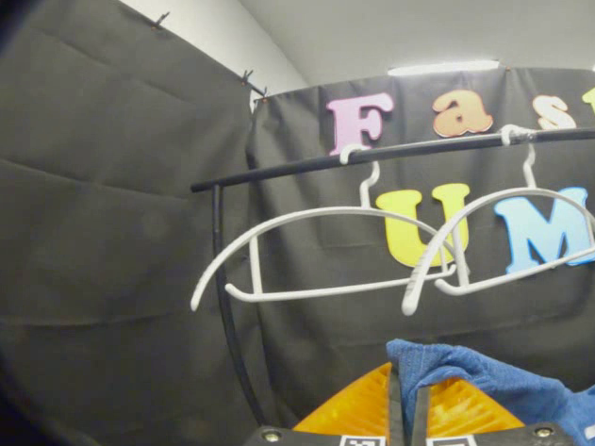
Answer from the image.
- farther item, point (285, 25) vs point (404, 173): point (285, 25)
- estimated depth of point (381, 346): 83 centimeters
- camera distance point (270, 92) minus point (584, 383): 98 centimeters
